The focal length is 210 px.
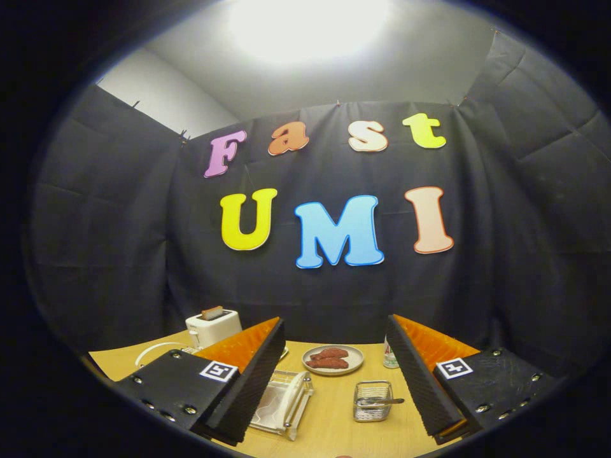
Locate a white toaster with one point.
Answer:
[213,326]

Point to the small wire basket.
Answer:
(372, 401)

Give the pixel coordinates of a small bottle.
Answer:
(391, 357)

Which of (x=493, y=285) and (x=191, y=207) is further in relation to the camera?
(x=191, y=207)

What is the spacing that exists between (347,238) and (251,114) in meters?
2.402

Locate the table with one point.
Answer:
(332,425)

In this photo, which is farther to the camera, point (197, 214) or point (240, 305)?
point (197, 214)

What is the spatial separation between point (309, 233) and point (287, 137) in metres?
0.606

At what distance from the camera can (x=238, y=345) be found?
98 millimetres

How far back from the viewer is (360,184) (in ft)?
2.736

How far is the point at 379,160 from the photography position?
2.751ft

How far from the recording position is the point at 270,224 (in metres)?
0.896

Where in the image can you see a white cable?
(145,352)

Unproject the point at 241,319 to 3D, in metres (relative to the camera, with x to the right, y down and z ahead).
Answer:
(-0.305, 0.457, 0.834)

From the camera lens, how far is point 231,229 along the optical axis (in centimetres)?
94.4

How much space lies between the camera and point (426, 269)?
67.4 cm

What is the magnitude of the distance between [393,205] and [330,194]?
0.265 m

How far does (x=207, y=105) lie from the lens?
1740 millimetres

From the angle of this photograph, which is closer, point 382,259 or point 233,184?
point 382,259

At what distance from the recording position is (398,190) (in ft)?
2.562

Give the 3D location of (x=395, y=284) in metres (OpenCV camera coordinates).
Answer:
(0.329, 0.238, 0.696)

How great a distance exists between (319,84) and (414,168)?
1.727 m

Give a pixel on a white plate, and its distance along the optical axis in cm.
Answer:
[342,368], 46.8 cm
